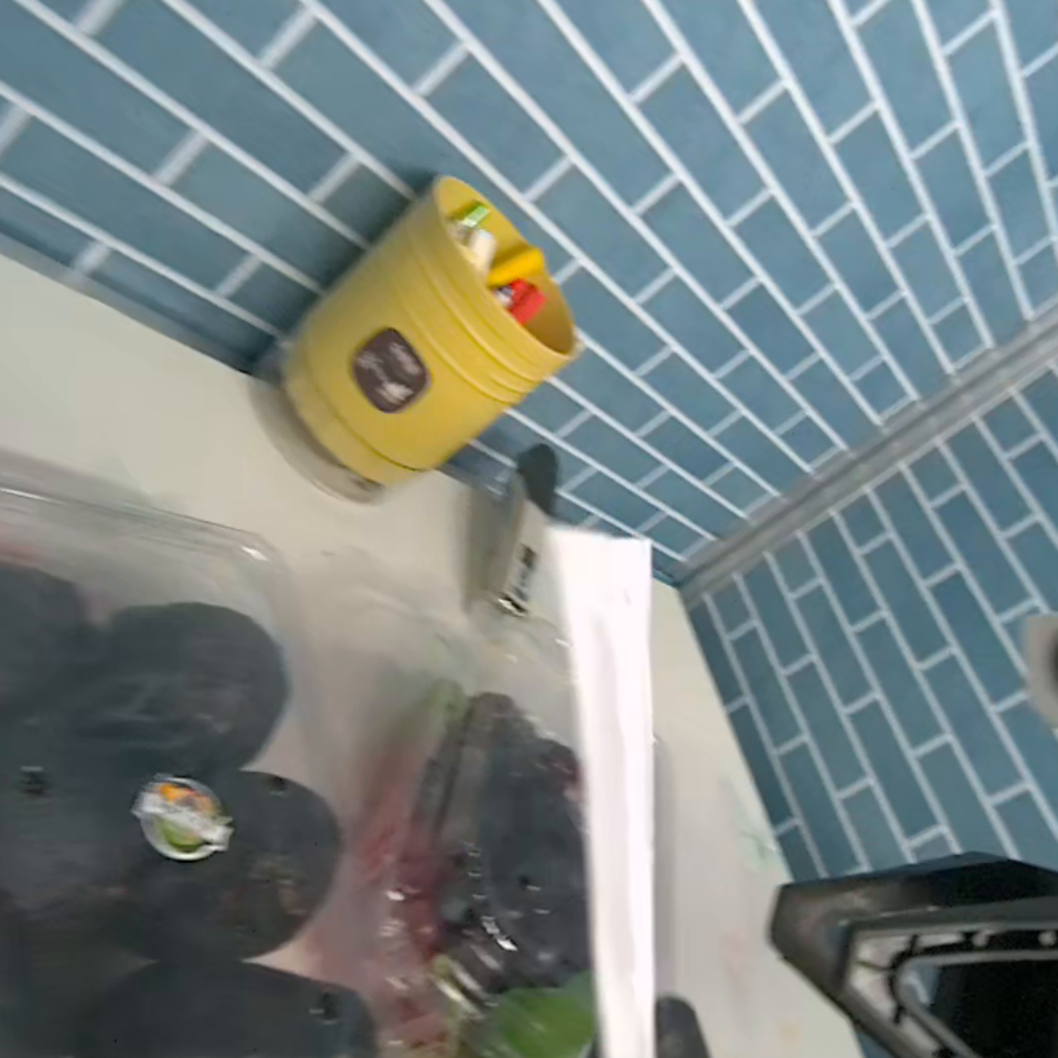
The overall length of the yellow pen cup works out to 6.9 inches.
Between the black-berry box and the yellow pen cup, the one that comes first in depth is the black-berry box.
